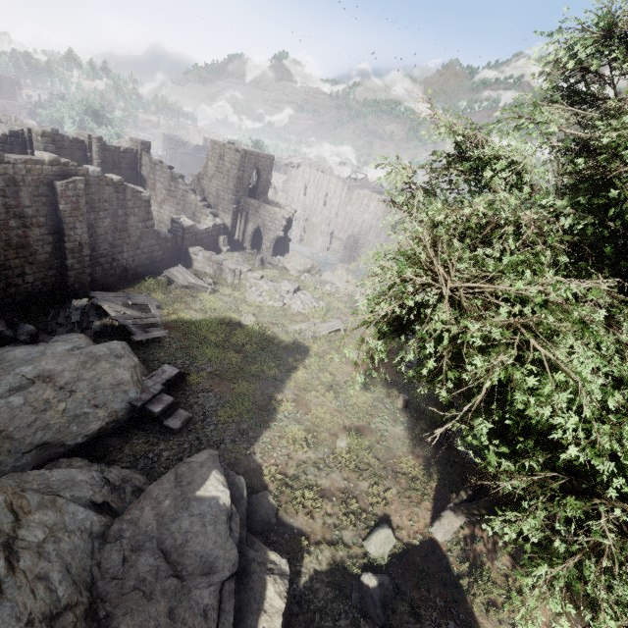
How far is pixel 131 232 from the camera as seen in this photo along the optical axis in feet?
67.9

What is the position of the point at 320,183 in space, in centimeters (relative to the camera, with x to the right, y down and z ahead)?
(133, -2725, 6531)

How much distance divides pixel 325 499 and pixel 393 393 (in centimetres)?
712

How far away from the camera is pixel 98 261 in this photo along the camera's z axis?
19203mm

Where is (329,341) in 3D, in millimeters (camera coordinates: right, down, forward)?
(951, 1748, 19625)

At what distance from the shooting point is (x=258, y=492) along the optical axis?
10078 millimetres

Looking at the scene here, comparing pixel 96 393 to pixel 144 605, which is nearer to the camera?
pixel 144 605

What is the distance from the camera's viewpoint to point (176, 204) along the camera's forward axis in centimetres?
3027

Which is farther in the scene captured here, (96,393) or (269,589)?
(96,393)

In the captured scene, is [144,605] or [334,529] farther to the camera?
[334,529]

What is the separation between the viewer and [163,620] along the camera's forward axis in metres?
5.72

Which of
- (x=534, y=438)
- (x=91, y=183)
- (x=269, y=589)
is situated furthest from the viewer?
(x=91, y=183)

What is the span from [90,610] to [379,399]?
12282 mm

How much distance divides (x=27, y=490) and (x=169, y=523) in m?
3.51

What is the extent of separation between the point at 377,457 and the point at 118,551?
28.5ft

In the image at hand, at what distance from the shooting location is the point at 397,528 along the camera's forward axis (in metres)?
9.91

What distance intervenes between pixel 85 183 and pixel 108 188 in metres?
1.37

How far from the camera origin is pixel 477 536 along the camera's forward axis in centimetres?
1010

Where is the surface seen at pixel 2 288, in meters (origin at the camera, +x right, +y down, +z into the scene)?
(-14.91, -1.20, 15.02)

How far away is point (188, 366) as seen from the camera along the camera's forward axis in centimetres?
1497

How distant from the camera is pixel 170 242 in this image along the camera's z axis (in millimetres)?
24453

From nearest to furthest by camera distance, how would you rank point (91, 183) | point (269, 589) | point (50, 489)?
point (269, 589)
point (50, 489)
point (91, 183)

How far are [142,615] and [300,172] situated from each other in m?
75.0
